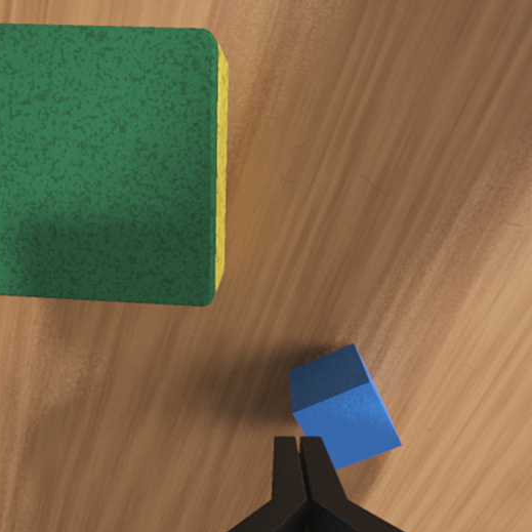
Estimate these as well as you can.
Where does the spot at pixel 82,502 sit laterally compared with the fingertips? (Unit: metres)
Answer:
Roughly 0.085 m to the left.
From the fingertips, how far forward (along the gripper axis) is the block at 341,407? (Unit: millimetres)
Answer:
Still 24 mm.
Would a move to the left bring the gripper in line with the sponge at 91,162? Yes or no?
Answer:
yes
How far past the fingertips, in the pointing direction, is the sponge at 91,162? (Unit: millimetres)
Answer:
It's 23 mm.
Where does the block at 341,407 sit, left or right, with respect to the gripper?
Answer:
Right, I think.
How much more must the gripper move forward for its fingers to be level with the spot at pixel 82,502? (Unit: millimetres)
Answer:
Approximately 59 mm.
